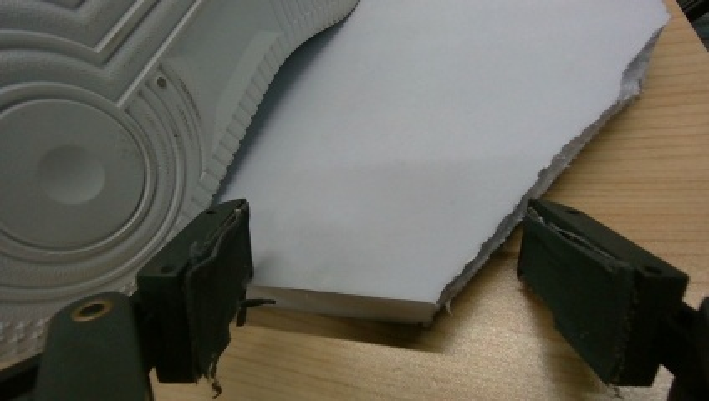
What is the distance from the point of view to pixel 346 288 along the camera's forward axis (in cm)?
10.1

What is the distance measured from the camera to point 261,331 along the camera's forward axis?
11.8cm

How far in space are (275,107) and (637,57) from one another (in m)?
0.135

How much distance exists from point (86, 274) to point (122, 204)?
0.78 inches

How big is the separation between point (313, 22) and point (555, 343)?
155 mm

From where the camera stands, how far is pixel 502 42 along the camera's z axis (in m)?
0.142

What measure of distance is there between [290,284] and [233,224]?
0.101ft

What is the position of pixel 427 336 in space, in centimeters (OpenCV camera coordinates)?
(2.1, 3.9, 10.3)

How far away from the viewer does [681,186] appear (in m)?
0.110

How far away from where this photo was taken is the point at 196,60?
0.113 meters

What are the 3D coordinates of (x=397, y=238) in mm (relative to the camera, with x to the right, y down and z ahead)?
(13, 11, 106)

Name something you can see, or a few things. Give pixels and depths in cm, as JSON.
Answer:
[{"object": "wooden table", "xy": [636, 126], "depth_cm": 12.6}]

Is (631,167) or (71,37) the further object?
(631,167)

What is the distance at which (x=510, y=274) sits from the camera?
0.108 m

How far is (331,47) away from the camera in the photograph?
0.579 ft

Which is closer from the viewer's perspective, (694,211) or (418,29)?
(694,211)

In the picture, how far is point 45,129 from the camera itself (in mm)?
81

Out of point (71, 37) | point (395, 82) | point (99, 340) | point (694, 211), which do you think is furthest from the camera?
point (395, 82)
